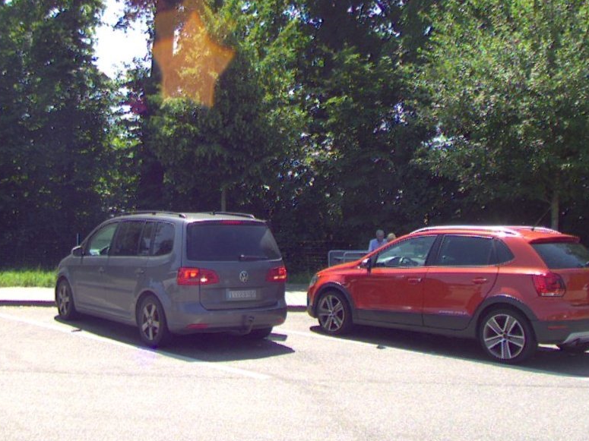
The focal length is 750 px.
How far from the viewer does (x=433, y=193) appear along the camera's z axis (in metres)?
24.6

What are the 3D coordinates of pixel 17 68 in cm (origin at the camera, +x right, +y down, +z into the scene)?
(-1022, -547, 2668)

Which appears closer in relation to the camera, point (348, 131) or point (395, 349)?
point (395, 349)

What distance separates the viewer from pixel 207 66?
720 inches

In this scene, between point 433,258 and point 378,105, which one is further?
point 378,105

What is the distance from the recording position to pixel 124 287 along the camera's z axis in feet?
31.5

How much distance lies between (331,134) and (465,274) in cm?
1950

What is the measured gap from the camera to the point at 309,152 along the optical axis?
25.7 meters

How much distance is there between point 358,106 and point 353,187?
2.74m

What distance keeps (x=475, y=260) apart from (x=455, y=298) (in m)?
0.51

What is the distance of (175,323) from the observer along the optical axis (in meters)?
8.72

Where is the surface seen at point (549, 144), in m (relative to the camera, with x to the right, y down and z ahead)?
(5.63, -1.67, 18.74)

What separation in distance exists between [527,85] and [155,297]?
1251cm

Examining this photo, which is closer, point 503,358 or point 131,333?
point 503,358

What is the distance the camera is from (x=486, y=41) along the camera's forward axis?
18.9m

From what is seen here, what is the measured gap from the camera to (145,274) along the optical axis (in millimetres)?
9184

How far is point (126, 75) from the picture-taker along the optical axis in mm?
30491

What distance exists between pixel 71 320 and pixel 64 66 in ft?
55.9

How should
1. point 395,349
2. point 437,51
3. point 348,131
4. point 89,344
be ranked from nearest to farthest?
point 89,344, point 395,349, point 437,51, point 348,131

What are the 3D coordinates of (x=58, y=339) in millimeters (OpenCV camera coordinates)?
(-2909, 1437, 9025)

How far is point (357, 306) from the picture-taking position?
1037 centimetres

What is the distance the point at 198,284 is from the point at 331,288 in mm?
2757

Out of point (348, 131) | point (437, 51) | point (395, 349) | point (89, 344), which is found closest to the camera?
point (89, 344)
